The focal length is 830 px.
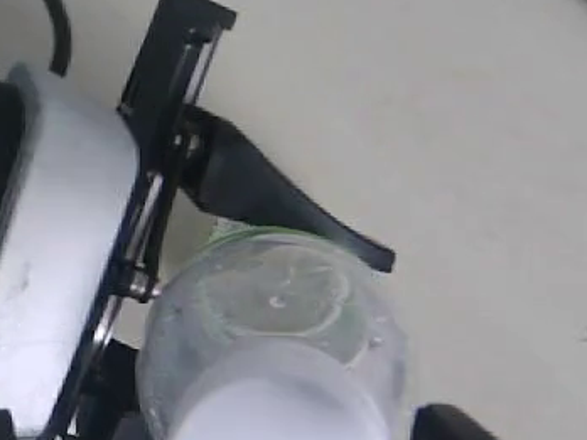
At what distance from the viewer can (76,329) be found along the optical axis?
155 mm

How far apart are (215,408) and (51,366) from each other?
1.43 inches

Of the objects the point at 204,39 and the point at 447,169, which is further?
the point at 447,169

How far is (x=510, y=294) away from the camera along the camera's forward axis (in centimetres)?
36.2

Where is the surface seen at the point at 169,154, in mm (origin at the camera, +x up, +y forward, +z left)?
(18, 222, 33)

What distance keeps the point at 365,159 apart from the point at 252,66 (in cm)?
6.7

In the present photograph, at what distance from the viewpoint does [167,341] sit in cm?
18.4

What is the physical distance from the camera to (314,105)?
0.376 meters

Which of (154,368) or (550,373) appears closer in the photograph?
(154,368)

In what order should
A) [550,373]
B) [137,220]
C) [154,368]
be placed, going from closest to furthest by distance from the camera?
[154,368], [137,220], [550,373]

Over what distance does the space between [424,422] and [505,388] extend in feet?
0.850

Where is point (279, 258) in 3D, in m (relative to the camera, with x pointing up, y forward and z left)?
(-0.009, 0.195, 0.003)

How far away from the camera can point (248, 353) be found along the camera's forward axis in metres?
0.148

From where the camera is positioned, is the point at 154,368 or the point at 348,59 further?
the point at 348,59

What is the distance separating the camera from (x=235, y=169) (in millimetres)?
222

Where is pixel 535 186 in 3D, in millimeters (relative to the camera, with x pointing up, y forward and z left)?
(14, 366, -101)

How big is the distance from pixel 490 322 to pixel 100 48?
21.3cm

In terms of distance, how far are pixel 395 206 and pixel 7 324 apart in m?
0.244

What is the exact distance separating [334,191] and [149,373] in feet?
0.651

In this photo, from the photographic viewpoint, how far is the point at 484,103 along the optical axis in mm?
371

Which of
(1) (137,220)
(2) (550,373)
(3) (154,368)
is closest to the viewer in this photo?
(3) (154,368)

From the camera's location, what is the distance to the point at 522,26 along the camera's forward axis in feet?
1.225

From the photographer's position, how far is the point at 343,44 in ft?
1.239
